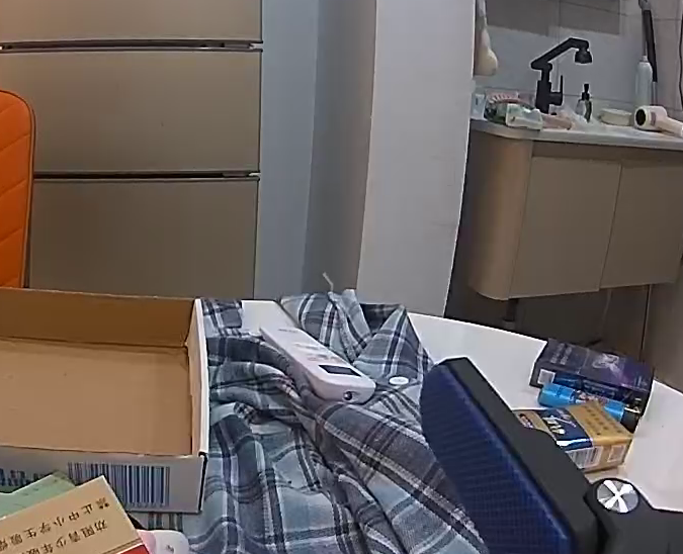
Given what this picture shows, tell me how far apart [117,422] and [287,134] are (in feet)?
4.65

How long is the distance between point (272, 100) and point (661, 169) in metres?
1.11

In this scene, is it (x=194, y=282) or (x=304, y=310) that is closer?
(x=304, y=310)

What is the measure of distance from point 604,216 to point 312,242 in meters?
0.81

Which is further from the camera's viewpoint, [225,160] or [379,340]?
[225,160]

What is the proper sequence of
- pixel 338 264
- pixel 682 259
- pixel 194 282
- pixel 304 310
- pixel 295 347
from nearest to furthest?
pixel 295 347
pixel 304 310
pixel 194 282
pixel 338 264
pixel 682 259

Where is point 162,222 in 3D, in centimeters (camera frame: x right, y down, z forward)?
(-33.9, -10.1, 114.2)

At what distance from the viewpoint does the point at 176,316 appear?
44.2cm

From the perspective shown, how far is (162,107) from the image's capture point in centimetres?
106.9

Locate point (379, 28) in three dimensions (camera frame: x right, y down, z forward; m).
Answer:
(0.097, -0.501, 1.213)

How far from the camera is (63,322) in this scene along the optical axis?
1.383 ft

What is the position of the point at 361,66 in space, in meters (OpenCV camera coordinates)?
(0.057, -0.453, 1.308)

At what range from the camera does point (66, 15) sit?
956mm

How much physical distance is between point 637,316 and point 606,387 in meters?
1.83

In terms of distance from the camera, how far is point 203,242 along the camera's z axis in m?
1.18

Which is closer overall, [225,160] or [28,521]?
[28,521]

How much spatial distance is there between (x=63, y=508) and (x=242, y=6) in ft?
3.36

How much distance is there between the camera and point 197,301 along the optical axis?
1.417ft

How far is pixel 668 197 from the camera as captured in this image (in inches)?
62.80

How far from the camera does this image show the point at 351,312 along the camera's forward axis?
1.698 feet

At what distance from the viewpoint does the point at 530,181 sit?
1.41 meters

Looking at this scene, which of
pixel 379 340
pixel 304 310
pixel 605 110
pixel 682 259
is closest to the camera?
pixel 379 340

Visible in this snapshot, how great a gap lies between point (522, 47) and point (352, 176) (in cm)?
80.6
